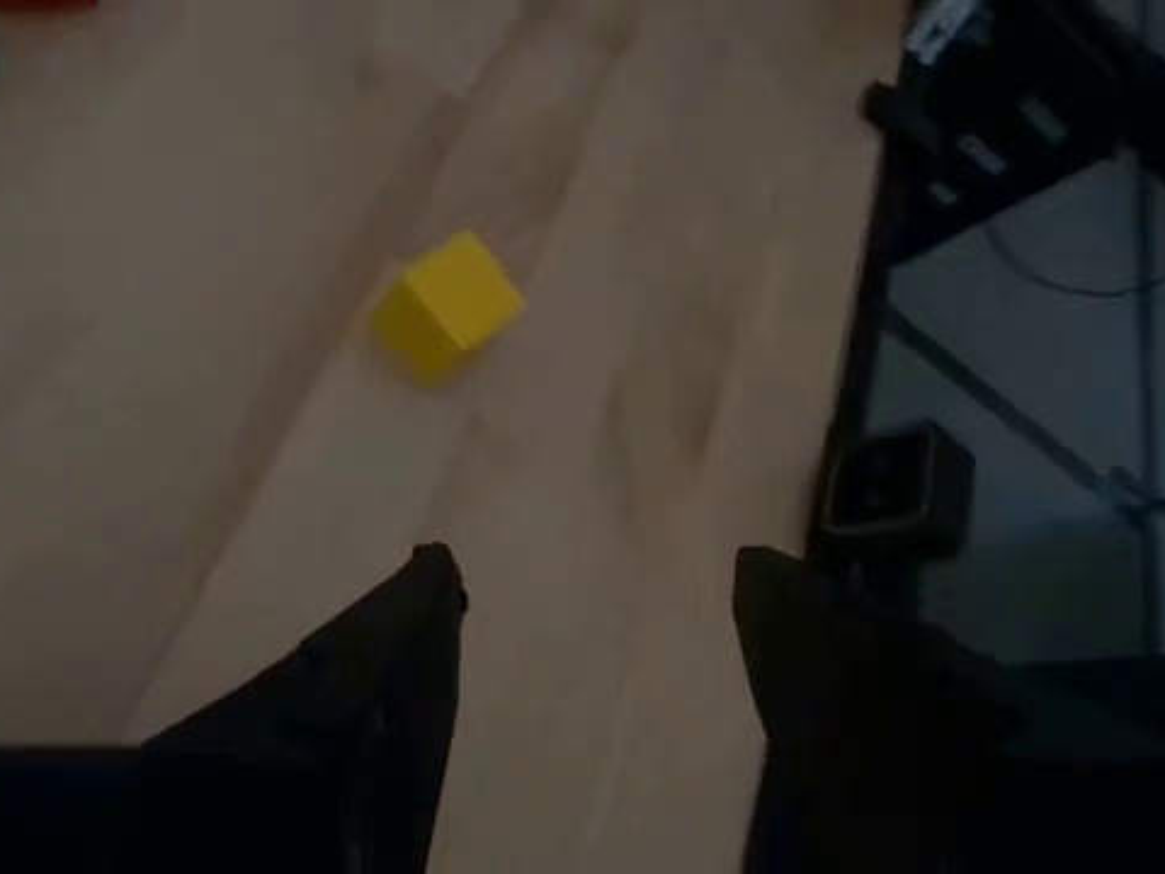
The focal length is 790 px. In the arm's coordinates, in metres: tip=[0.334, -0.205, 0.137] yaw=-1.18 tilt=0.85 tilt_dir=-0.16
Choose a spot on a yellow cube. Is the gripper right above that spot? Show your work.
Yellow cube: at (450, 302)
Spot straight below the gripper: (324, 655)
Offset right in the image ≈ 0.019 m
Offset up in the image ≈ 0.100 m
Image right, in the arm's axes = (cos(yaw), sin(yaw)) = (cos(-1.18), sin(-1.18)) = (0.381, -0.925)
Image up, in the arm's axes = (-sin(yaw), cos(yaw)) = (0.925, 0.381)
Move = offset right · image right + offset up · image up = 0.019 · (0.381, -0.925) + 0.100 · (0.925, 0.381) = (0.100, 0.021) m
New position = tip + move = (0.334, -0.205) + (0.100, 0.021) = (0.434, -0.184) m
Length of the move = √(0.100² + 0.021²) = 0.102 m
Lined up (within 0.02 m)? 0.102 ≥ 0.02, so no
